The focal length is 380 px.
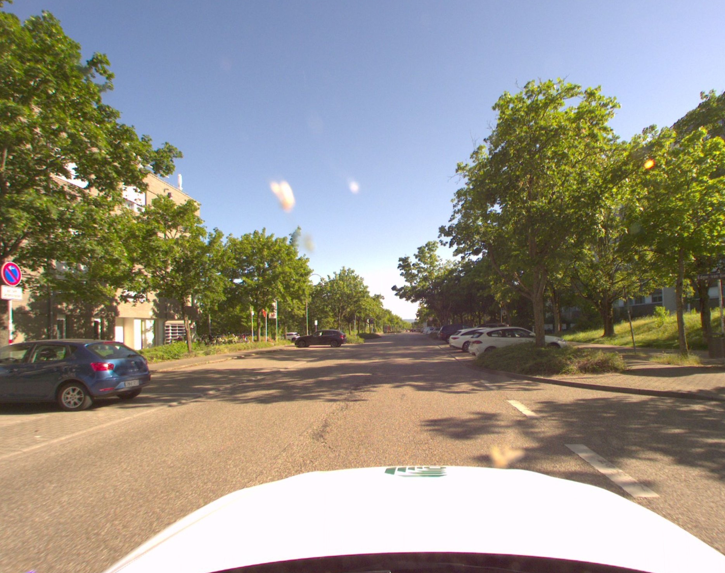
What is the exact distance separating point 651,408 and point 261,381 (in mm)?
10298

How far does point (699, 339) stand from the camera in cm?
1775

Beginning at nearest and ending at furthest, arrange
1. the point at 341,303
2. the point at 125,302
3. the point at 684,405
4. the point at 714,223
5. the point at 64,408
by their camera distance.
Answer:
the point at 684,405
the point at 64,408
the point at 714,223
the point at 125,302
the point at 341,303

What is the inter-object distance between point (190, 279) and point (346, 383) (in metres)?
17.2

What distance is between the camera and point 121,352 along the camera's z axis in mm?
9073

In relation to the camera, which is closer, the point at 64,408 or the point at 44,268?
the point at 64,408

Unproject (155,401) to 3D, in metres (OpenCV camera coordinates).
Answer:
(-4.67, 2.65, 9.10)

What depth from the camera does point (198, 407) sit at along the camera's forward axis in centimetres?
829

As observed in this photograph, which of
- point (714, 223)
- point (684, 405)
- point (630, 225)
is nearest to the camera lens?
point (684, 405)

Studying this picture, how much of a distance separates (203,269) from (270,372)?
379 inches

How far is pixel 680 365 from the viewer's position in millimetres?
10630

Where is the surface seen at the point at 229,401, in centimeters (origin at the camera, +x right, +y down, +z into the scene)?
(-290, 258, 867)

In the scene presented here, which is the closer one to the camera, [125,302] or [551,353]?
[551,353]

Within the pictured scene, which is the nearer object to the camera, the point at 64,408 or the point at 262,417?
the point at 262,417

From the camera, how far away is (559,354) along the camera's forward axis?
1205 centimetres

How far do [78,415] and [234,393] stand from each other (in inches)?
124

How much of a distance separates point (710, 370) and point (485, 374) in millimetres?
6325

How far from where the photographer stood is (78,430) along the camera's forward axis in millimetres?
6610

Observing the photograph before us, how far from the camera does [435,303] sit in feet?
187

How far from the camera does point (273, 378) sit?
42.2 ft

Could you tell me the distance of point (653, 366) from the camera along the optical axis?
10726 mm

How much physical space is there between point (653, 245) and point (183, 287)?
75.9 feet

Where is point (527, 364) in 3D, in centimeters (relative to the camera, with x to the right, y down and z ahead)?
(528, 243, 1121)
